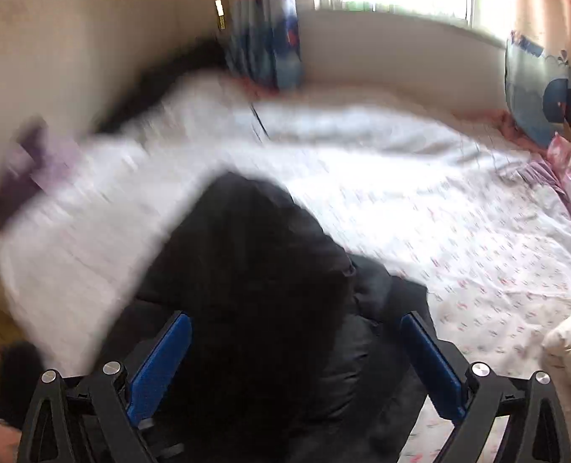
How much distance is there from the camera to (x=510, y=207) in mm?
472

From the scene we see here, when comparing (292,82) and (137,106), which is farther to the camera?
(292,82)

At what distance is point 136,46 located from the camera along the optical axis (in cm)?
84.0

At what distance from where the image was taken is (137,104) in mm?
783

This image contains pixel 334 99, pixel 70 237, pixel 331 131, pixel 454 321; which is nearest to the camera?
pixel 454 321

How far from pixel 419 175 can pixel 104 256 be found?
0.76 metres

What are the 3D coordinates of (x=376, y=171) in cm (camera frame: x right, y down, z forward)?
(22.8, -15.2, 61.0)

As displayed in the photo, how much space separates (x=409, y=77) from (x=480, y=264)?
0.87 meters

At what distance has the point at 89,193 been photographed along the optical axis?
1.814 feet

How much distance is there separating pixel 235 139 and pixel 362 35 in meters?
0.69

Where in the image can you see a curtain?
(548, 93)

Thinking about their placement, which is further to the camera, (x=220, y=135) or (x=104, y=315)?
(x=220, y=135)

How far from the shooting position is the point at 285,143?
0.76 m

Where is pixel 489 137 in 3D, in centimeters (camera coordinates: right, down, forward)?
(74.9, -36.1, 68.8)

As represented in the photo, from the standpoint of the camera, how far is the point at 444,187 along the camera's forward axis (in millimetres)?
542

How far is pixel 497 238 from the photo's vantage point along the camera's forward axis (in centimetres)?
42.1

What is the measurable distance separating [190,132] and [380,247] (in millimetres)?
743

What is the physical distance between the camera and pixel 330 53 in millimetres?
899
